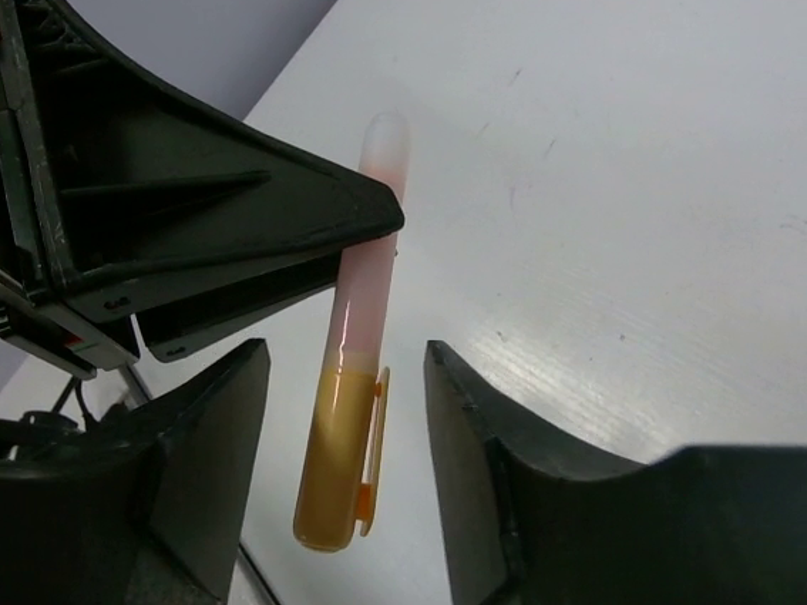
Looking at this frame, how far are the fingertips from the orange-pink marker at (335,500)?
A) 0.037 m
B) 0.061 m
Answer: A) 0.037 m
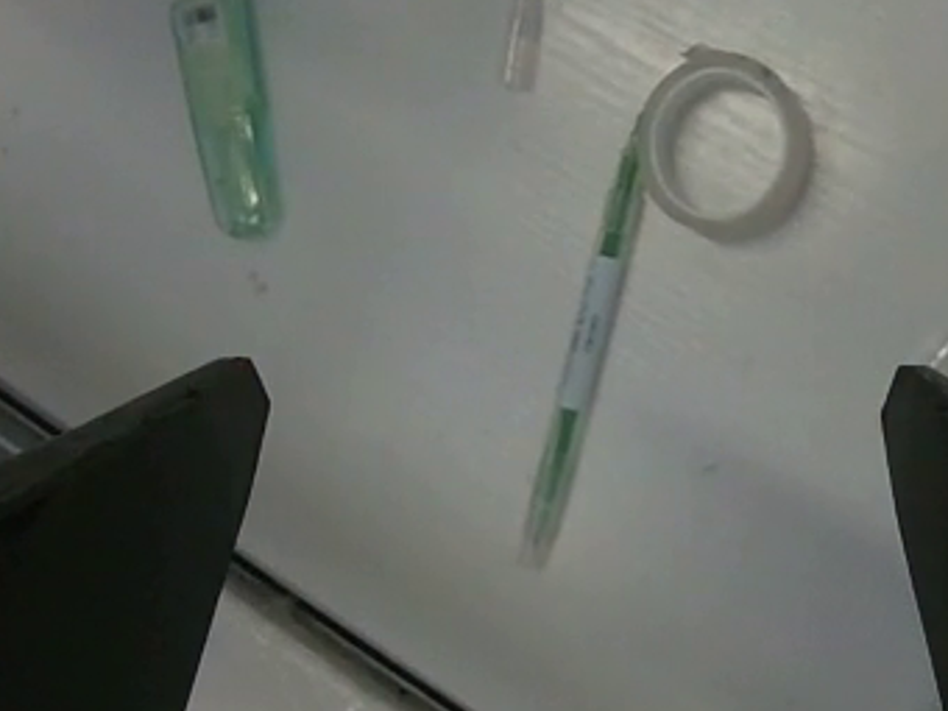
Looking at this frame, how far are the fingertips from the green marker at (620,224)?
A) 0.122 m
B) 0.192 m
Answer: B) 0.192 m
